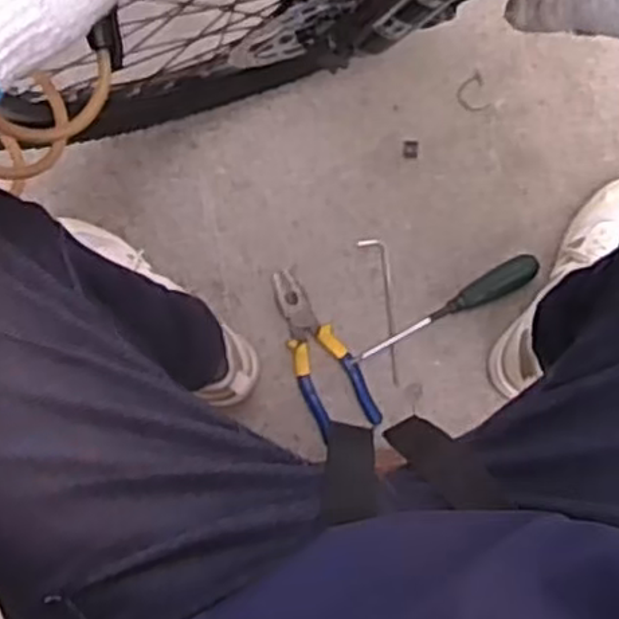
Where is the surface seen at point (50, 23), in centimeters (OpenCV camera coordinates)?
(-11.4, -12.6, 39.3)

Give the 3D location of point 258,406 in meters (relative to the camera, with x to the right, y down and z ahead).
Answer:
(-0.057, 0.107, 0.958)

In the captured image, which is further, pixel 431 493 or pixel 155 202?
pixel 155 202

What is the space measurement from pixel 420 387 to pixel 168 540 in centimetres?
50.2

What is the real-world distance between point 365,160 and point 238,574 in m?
0.570

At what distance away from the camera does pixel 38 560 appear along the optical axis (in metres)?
0.483

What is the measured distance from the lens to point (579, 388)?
0.525 m

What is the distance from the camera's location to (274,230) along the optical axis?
0.959m

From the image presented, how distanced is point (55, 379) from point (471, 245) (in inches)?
23.73

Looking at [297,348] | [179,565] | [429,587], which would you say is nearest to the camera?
[429,587]

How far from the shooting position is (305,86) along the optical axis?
962mm

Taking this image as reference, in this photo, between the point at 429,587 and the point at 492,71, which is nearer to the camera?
the point at 429,587

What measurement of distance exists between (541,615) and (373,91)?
70.9 centimetres

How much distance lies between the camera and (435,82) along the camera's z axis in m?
0.967

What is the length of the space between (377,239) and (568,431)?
1.576ft

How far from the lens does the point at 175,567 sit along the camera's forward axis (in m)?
0.501

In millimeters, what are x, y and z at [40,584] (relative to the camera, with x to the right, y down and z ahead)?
(-152, 156, 486)

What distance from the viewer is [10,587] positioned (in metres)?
0.495

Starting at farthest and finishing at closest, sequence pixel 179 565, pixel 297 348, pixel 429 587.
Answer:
pixel 297 348 > pixel 179 565 > pixel 429 587

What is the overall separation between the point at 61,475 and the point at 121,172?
0.546m

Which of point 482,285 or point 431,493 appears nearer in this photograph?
point 431,493

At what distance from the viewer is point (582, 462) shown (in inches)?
20.24

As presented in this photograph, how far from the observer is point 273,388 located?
0.948 meters
